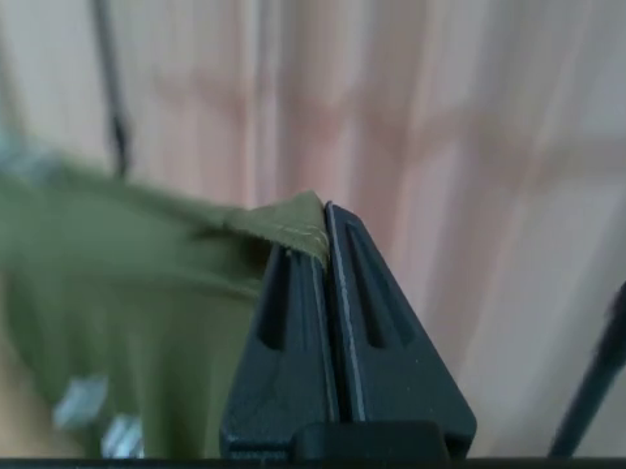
sensor-to-point (316, 25) distance ... 27.2 inches
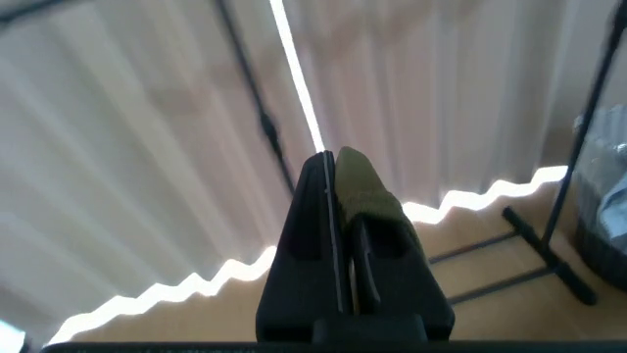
sensor-to-point (196, 56) distance ... 29.8 inches
